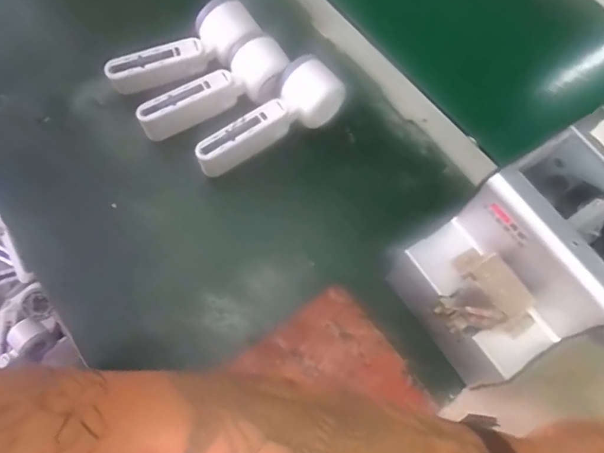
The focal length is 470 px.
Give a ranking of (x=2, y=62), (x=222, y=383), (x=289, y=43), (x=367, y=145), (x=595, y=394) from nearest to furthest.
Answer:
(x=222, y=383) < (x=595, y=394) < (x=367, y=145) < (x=289, y=43) < (x=2, y=62)

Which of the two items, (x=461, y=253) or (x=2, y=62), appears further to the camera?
(x=2, y=62)

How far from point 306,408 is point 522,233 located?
0.633ft

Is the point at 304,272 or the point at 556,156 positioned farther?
the point at 304,272

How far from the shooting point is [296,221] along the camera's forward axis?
48.5cm

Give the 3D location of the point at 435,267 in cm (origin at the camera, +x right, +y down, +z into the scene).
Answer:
(10.6, 3.2, 37.3)

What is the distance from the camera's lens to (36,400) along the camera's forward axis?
0.687ft

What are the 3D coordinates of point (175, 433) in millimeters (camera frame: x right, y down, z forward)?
(-65, 106, 238)

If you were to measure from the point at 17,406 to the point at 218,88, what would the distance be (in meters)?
0.347

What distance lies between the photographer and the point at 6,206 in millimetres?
439

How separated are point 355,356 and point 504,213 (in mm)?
158

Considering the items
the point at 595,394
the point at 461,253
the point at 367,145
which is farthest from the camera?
the point at 367,145

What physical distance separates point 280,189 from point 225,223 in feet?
0.217

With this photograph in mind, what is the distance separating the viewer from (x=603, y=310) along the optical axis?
30.4 centimetres

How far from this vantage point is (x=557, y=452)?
311 millimetres

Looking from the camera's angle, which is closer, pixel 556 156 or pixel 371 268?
pixel 556 156

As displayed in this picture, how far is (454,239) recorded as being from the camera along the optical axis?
1.254 ft

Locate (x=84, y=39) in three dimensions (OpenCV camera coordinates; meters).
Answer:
(-0.371, -0.319, 0.809)

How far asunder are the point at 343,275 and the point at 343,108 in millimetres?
179

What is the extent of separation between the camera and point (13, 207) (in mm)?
442

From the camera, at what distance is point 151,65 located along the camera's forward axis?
1.545 feet

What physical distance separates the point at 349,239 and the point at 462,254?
13.6 cm

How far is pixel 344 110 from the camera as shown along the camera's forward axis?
0.508 metres
